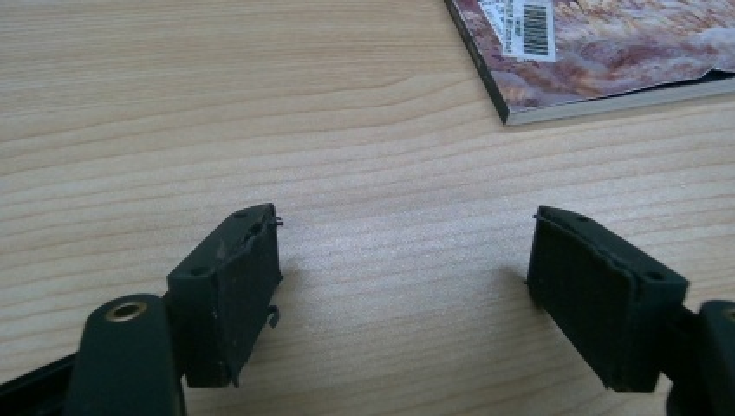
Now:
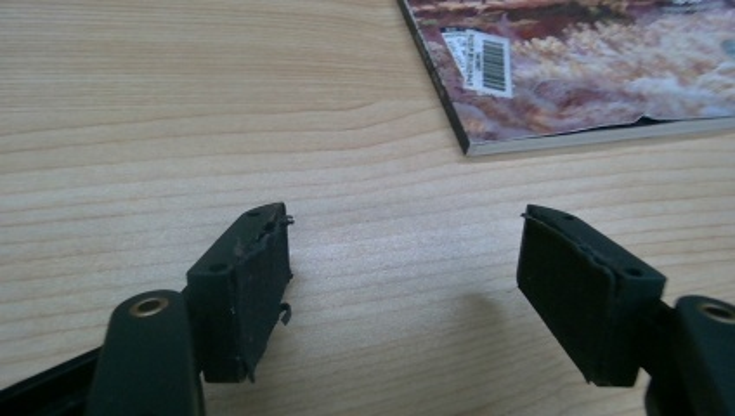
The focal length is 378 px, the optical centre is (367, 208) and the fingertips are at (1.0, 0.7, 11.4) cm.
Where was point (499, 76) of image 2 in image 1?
[541, 40]
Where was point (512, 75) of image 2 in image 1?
[555, 38]
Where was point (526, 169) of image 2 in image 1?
[572, 135]
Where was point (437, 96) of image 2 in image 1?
[475, 66]
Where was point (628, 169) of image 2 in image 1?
[694, 130]
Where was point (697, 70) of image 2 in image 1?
out of view
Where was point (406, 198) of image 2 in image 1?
[442, 170]
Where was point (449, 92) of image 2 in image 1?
[487, 61]
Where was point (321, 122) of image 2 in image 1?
[355, 100]
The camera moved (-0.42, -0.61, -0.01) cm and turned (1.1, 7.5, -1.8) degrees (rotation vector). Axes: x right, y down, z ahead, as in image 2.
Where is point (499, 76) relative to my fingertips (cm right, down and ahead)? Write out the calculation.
In image 1: (541, 40)
Lens distortion: small
Without the rotation = (541, 40) rotated by (-1.1, -7.5, 1.8) degrees = (488, 61)
Disparity in y = 61 − 76 = -15 px
Pixels from centre = 61 − 208 = -147 px
Depth = (focal length × move down − pixels from centre × move ahead) / disparity = (378 × (-0.61) − (-147) × (-0.01)) / (-15) = (-230.58 − 1.47) / (-15) = -232.05 / (-15) = 15.5 cm
Right of the camera = (x − centre x) × depth / focal length = (499 − 367) × 15.5 / 378 = 5.4 cm
Down from the camera = (y − centre y) × depth / focal length = (76 − 208) × 15.5 / 378 = -5.4 cm
From the fingertips = (right, down, depth) − fingertips = (5.4, -5.4, 15.5) − (1.0, 0.7, 11.4) = (4.4, -6.1, 4.1) cm
Between the fingers? no
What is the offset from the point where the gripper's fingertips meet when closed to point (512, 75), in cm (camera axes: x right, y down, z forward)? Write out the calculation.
In image 1: (555, 38)
Lens distortion: small
Without the rotation = (555, 38) rotated by (-1.1, -7.5, 1.8) degrees = (500, 60)
Disparity in y = 60 − 75 = -15 px
Pixels from centre = 60 − 208 = -148 px
Depth = (focal length × move down − pixels from centre × move ahead) / disparity = (378 × (-0.61) − (-148) × (-0.01)) / (-15) = (-230.58 − 1.48) / (-15) = -232.06 / (-15) = 15.5 cm
Right of the camera = (x − centre x) × depth / focal length = (512 − 367) × 15.5 / 378 = 5.9 cm
Down from the camera = (y − centre y) × depth / focal length = (75 − 208) × 15.5 / 378 = -5.5 cm
From the fingertips = (right, down, depth) − fingertips = (5.9, -5.5, 15.5) − (1.0, 0.7, 11.4) = (4.9, -6.2, 4.1) cm
Between the fingers? no
